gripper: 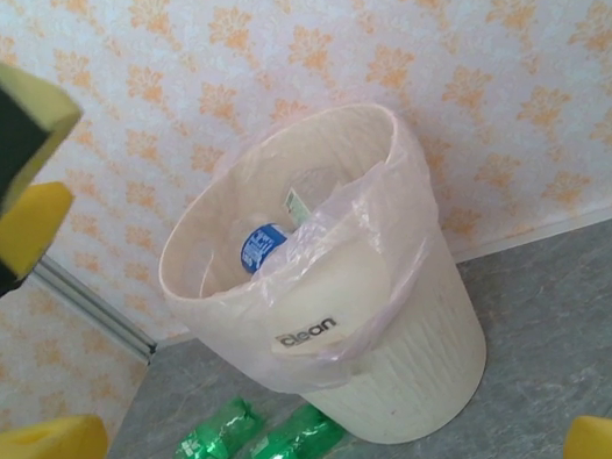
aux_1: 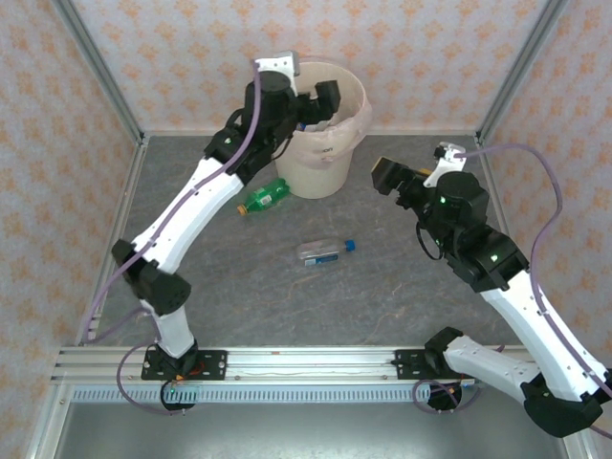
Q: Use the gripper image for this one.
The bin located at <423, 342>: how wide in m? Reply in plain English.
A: The breadth of the bin located at <423, 342> is about 0.246 m.
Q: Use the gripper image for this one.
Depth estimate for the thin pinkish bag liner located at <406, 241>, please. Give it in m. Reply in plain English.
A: Seen from the camera, the thin pinkish bag liner located at <406, 241> lies at a depth of 0.318 m.
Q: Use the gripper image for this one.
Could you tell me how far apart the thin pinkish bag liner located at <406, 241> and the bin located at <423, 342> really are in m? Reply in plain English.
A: In the real scene, the thin pinkish bag liner located at <406, 241> and the bin located at <423, 342> are separated by 0.138 m, point to point.
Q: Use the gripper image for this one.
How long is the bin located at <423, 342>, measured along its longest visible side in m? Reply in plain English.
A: The object referred to as the bin located at <423, 342> is roughly 0.367 m long.
